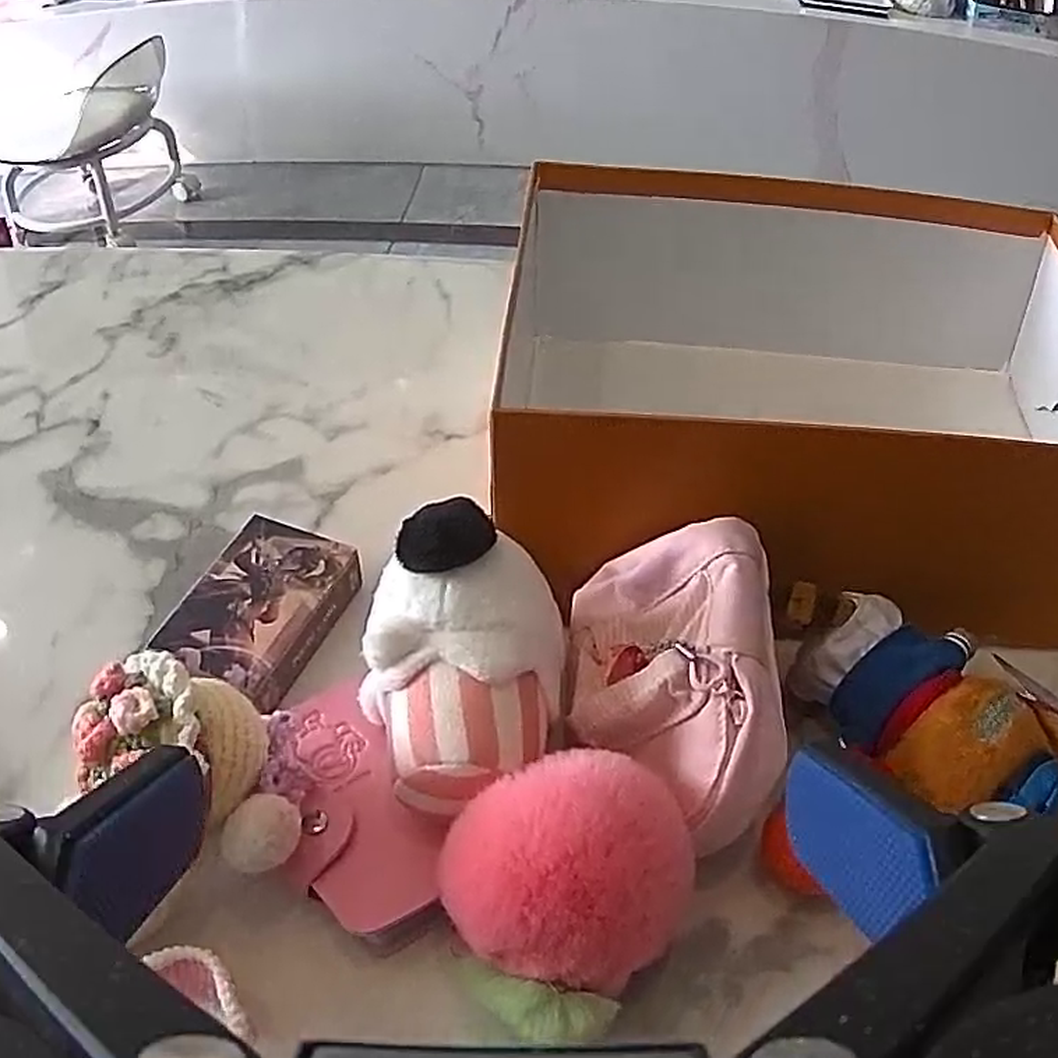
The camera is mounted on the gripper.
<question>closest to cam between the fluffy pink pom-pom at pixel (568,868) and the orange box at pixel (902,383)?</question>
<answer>The fluffy pink pom-pom</answer>
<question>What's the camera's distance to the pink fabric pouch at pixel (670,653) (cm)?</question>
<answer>34.8 cm</answer>
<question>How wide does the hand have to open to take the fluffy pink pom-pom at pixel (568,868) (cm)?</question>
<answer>7.9 cm</answer>
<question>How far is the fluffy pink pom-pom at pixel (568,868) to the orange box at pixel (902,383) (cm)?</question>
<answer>39.0 cm</answer>
